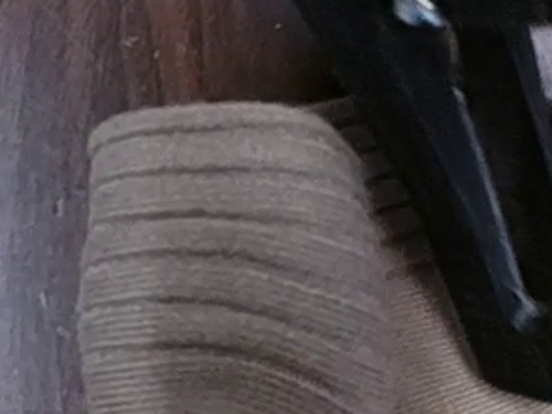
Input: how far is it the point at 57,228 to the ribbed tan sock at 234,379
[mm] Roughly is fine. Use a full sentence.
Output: The point at 57,228 and the ribbed tan sock at 234,379 sit about 54 mm from each other.
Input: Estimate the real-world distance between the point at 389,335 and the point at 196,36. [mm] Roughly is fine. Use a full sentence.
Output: The distance from the point at 389,335 to the point at 196,36 is 78 mm.
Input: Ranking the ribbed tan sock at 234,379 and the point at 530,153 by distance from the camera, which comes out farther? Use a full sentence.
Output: Of the ribbed tan sock at 234,379 and the point at 530,153, the more remote from the camera is the point at 530,153.
